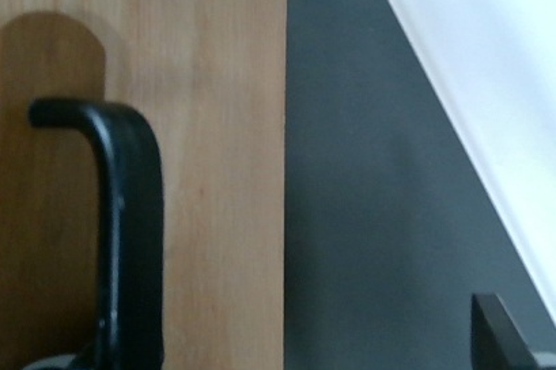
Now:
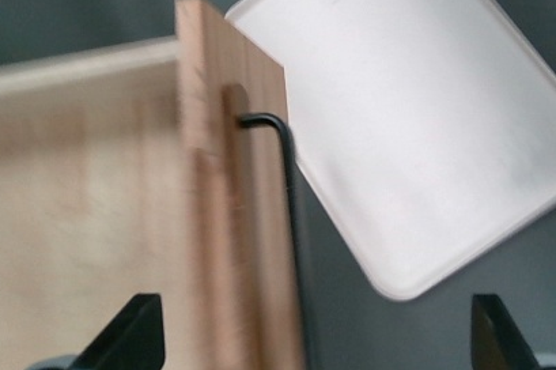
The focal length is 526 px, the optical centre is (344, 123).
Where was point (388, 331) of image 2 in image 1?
out of view
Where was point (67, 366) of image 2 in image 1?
on the gripper
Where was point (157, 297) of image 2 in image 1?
on the gripper
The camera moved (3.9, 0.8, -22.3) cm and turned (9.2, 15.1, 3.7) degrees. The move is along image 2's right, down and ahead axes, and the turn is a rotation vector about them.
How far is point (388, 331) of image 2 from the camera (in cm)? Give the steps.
Same point in image 1: out of view, so can't triangulate
Depth ≈ 52.4 cm
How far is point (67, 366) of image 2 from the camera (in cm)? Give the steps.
Same point in image 1: it moves with the camera, so can't triangulate
Depth ≈ 10.9 cm
